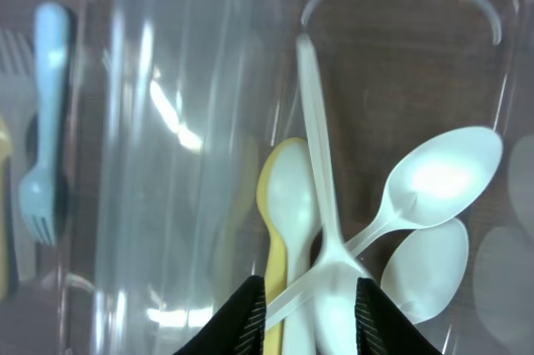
How does the arm need to move the fingertips, in the gripper frame, to reach the beige fork at (11, 51) in cm? Return JSON. Positive means right and down and forward.
Answer: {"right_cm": -20.1, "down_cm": -5.4, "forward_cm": 15.8}
does the white utensil at (424, 272) fall within 6 centimeters of gripper tips
Return JSON.
Answer: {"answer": false}
